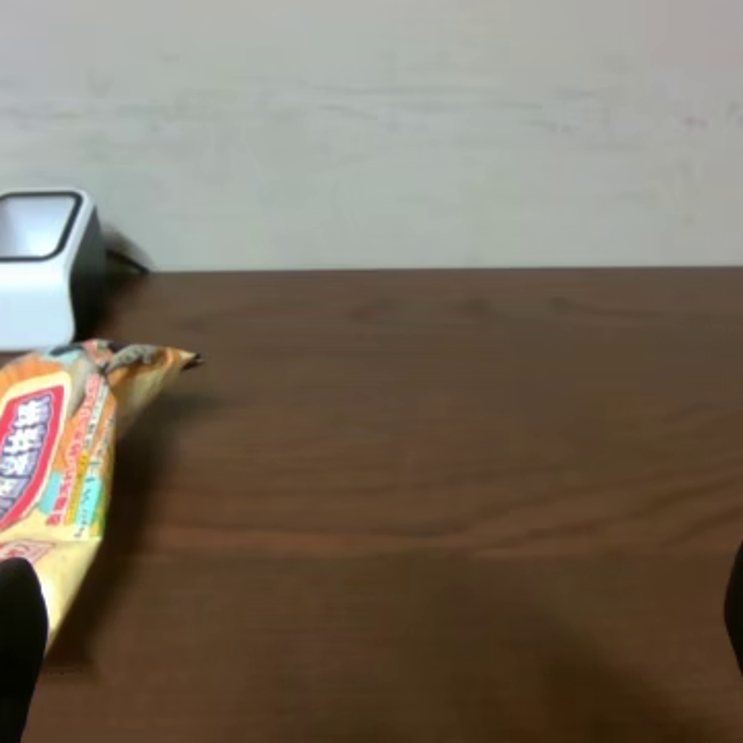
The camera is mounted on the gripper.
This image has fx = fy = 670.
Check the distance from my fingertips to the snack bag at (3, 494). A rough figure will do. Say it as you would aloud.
two hundred seventy-two millimetres

